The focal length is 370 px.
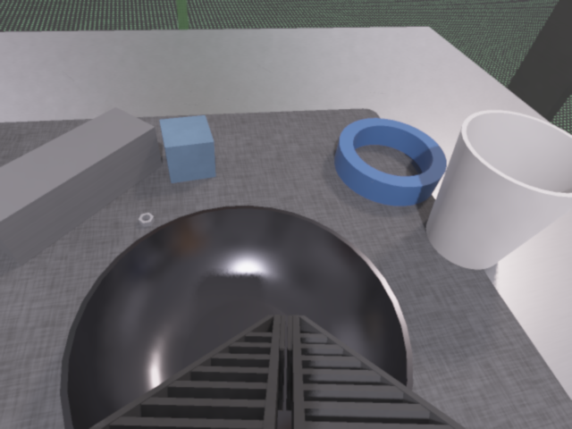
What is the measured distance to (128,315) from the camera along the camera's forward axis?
0.702ft

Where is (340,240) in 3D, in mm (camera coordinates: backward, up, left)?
(-242, -17, -36)

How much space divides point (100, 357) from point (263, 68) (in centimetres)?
39.7

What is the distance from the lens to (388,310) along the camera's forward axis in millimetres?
215

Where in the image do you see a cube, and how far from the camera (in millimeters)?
(189,148), 298 millimeters

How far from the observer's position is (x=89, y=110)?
379mm

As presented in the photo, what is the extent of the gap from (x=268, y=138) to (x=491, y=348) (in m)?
0.264

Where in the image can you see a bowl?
[217, 298]

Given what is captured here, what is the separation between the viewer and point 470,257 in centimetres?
27.8

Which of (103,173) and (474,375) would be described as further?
(103,173)

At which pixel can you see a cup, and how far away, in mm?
[494,201], 231 mm

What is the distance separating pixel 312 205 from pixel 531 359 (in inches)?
7.52

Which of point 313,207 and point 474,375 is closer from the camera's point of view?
point 474,375

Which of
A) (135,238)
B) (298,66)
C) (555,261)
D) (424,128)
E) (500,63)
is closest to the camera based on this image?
(135,238)

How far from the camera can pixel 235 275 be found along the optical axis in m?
0.254

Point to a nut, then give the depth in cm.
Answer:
[145,217], 28.8 cm

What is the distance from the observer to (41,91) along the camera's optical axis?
392 millimetres

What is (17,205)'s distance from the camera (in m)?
0.232

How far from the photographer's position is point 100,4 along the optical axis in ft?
7.177

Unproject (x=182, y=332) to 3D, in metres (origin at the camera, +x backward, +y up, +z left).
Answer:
(-0.228, -0.073, 0.064)

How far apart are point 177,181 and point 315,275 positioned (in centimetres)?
15.1
